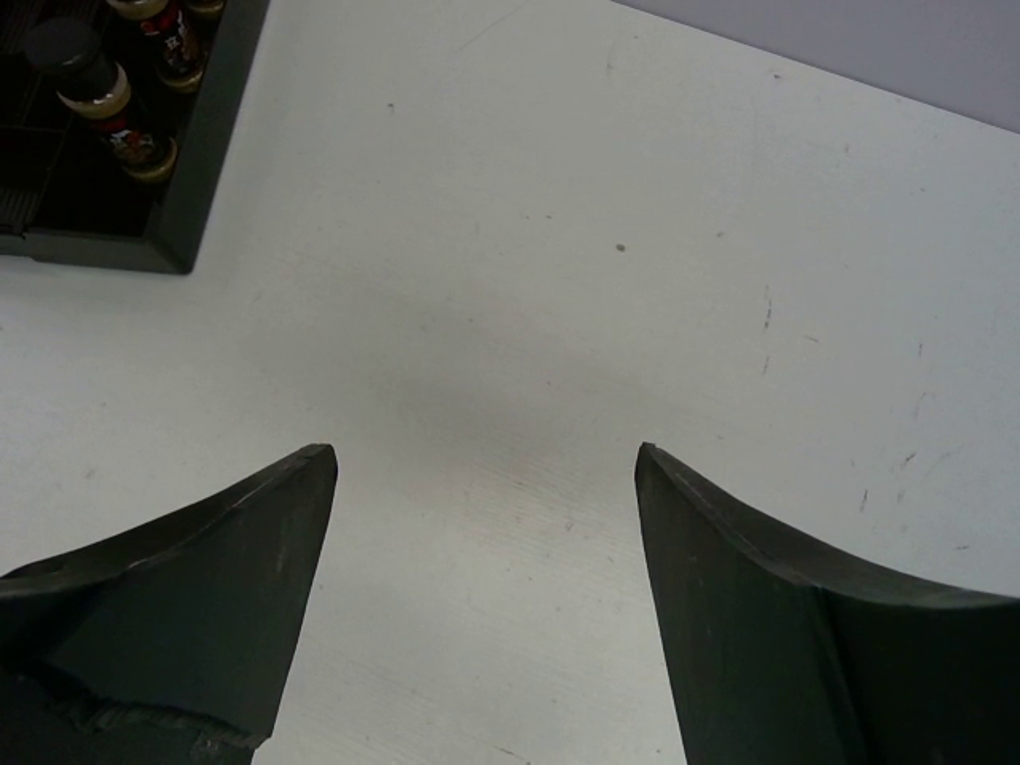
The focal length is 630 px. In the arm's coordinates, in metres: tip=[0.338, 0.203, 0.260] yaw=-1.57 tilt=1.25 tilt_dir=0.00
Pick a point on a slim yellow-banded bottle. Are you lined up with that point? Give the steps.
Slim yellow-banded bottle: at (61, 47)
Where the gripper would land if it went straight down: (496, 560)
Gap right in the picture ≈ -0.247 m
Gap up in the picture ≈ 0.266 m
Picture right, in the arm's axes = (cos(yaw), sin(yaw)) = (cos(-1.57), sin(-1.57)) = (0.001, -1.000)
Picture up, in the arm's axes = (-sin(yaw), cos(yaw)) = (1.000, 0.001)
Move = gap right × picture right + gap up × picture up = -0.247 × (0.001, -1.000) + 0.266 × (1.000, 0.001) = (0.266, 0.247) m
Target = tip + move = (0.338, 0.203) + (0.266, 0.247) = (0.604, 0.450) m
Distance to move = √(0.266² + 0.247²) = 0.363 m
Lined up (within 0.02 m)? 0.363 ≥ 0.02, so no
